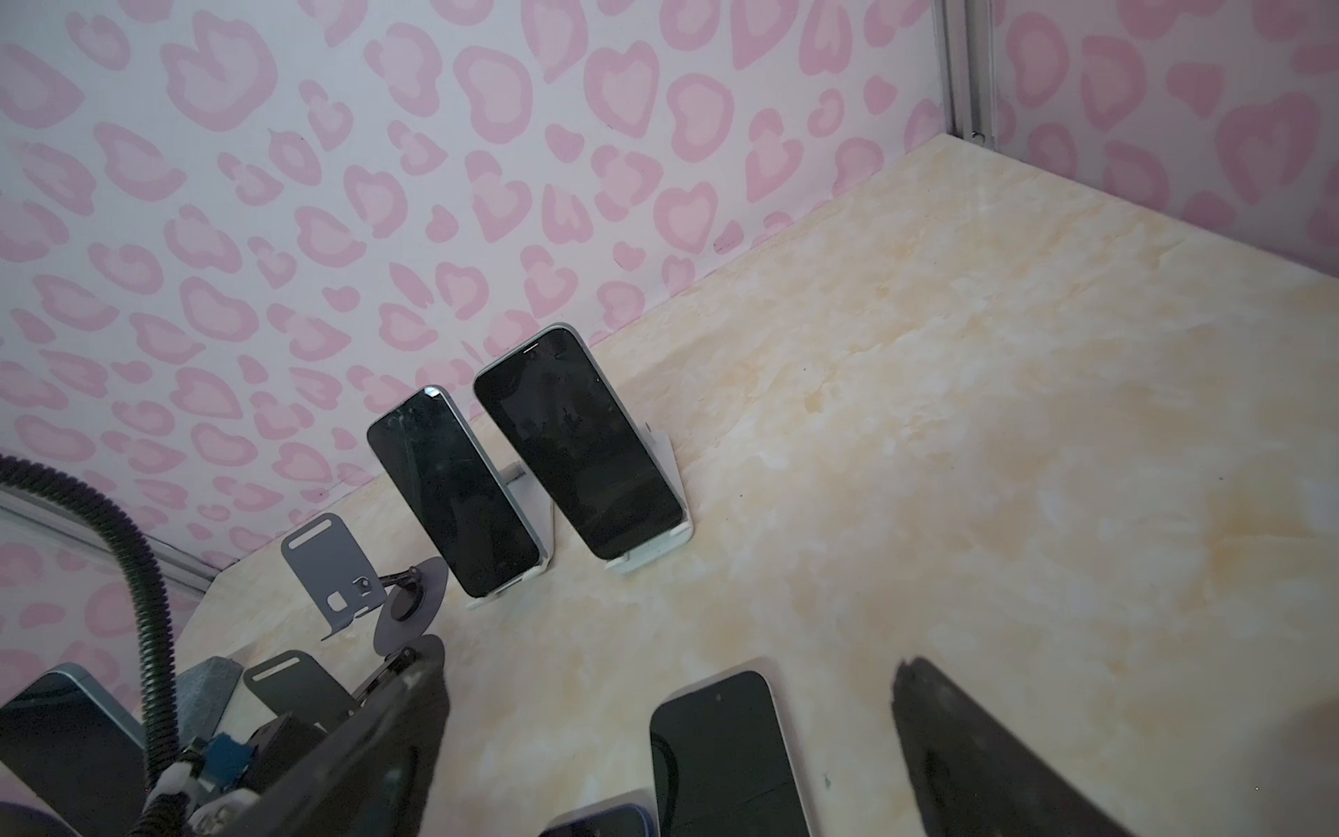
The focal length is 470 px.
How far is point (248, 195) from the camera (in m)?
0.462
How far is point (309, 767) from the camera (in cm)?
6.7
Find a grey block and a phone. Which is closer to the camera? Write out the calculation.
Grey block: pixel (206, 684), depth ≈ 47.1 cm
Phone: pixel (551, 402), depth ≈ 28.1 cm
Comparison: 28.1 < 47.1
Answer: phone
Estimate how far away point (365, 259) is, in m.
0.511
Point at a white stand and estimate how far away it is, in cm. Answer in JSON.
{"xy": [639, 556], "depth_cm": 32.3}
